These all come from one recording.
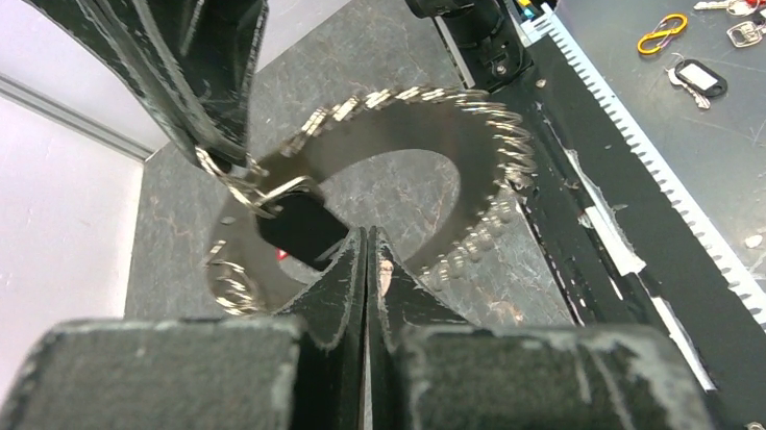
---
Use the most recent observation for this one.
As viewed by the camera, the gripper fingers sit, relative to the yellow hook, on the left.
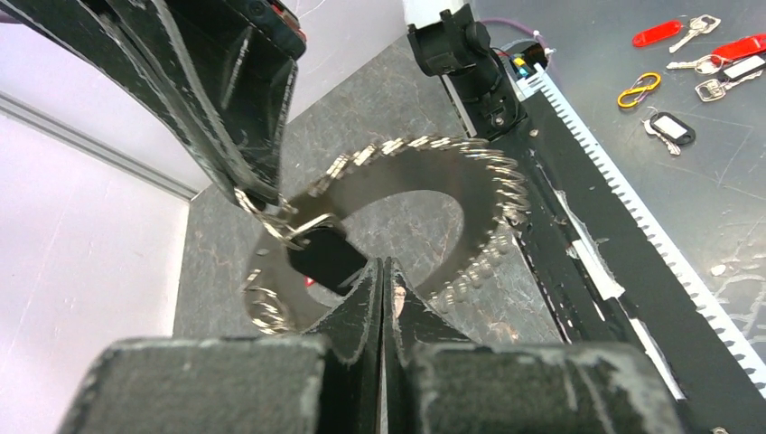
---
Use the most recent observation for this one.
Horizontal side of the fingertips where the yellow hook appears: right
